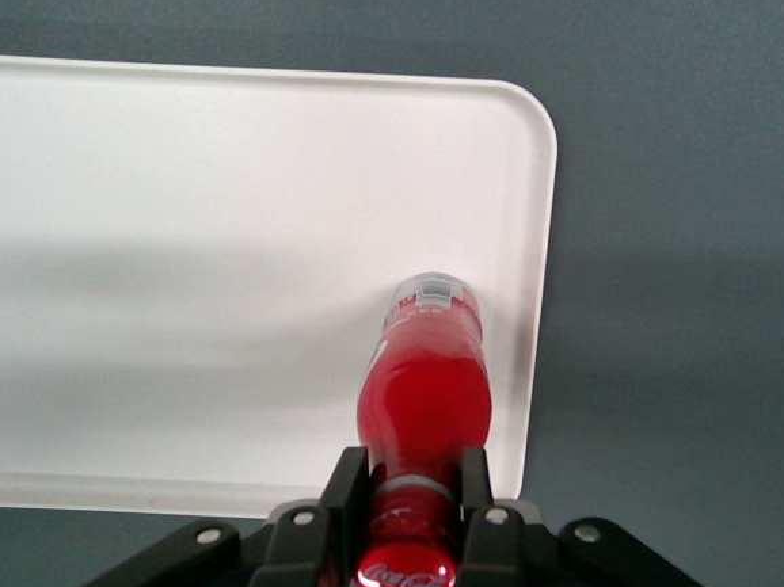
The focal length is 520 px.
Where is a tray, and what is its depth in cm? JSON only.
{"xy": [214, 228], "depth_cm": 28.6}
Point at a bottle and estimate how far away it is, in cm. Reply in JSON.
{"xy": [426, 395], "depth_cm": 17.7}
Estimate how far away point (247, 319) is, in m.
0.301
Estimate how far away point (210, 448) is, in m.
0.326
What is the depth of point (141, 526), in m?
0.345
